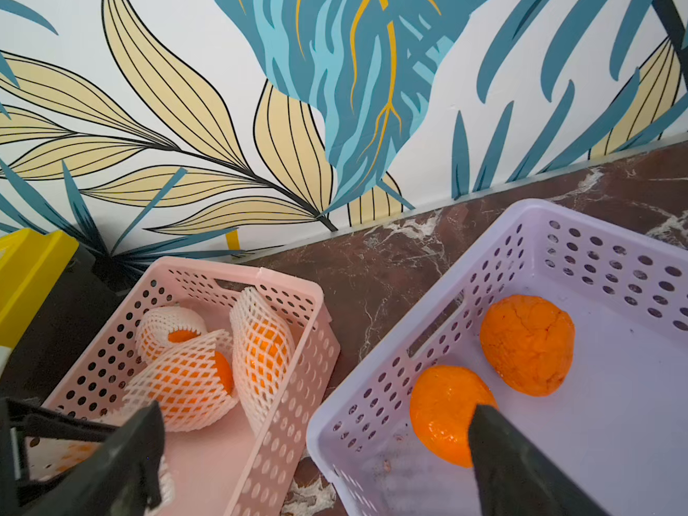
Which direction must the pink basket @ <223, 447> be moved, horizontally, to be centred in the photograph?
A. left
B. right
B
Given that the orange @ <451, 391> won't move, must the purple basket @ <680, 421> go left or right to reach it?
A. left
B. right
A
